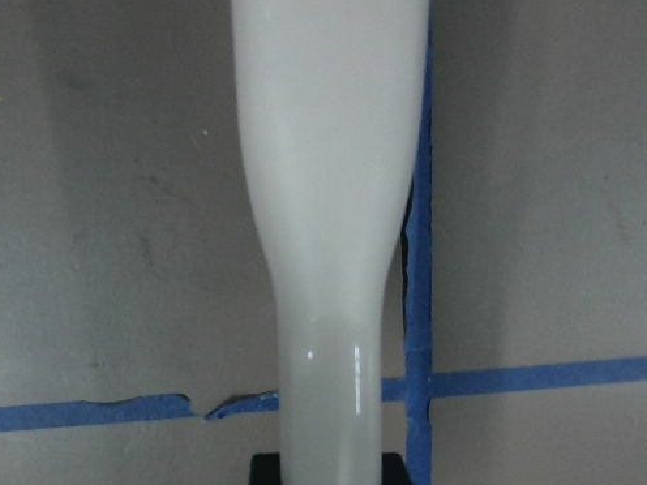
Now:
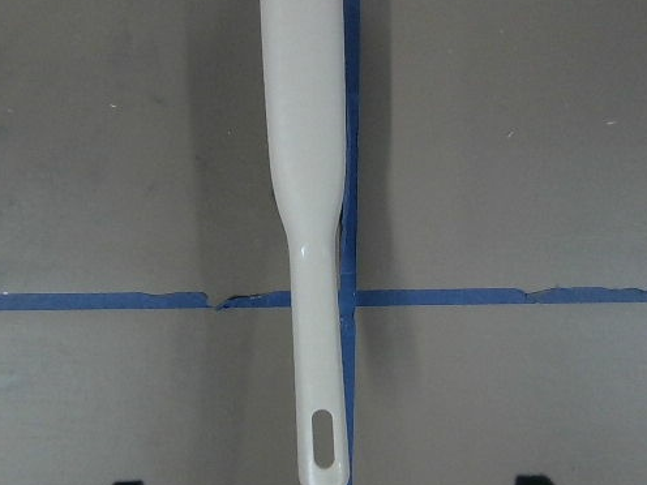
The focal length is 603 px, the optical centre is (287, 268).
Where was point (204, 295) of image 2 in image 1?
[184, 398]
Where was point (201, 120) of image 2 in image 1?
[154, 113]
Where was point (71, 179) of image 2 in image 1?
out of view
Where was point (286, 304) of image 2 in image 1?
hidden
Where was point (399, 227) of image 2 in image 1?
[501, 271]
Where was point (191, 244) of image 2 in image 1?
[155, 321]
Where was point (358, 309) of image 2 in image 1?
[435, 402]
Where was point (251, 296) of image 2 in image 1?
[260, 394]
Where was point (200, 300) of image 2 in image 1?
[179, 406]
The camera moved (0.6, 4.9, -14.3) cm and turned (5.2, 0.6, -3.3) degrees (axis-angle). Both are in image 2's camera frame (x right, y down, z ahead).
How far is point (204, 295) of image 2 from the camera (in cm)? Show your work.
In image 1: (184, 398)
Lens distortion: small
With the camera's turn undone = (184, 398) rotated by (-5.2, -0.6, 3.3) degrees = (166, 450)
Shift in y = 450 - 295 = 155 px
Pixels from centre = 450 - 268 = 182 px
Depth = (focal length * move down - pixels from centre * move ahead) / shift = (603 * 4.9 - 182 * (-14.3)) / 155 = (2954.7 - (-2602.6)) / 155 = 5557.3 / 155 = 35.9 cm
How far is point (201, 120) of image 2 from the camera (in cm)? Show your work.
In image 1: (154, 113)
Lens distortion: small
With the camera's turn undone = (154, 113) rotated by (-5.2, -0.6, 3.3) degrees = (157, 162)
Shift in x = 157 - 201 = -44 px
Pixels from centre = 157 - 287 = -130 px
Depth = (focal length * move right - pixels from centre * move ahead) / shift = (603 * 0.6 - (-130) * (-14.3)) / (-44) = (361.8 - 1859) / (-44) = -1497.2 / (-44) = 34.0 cm
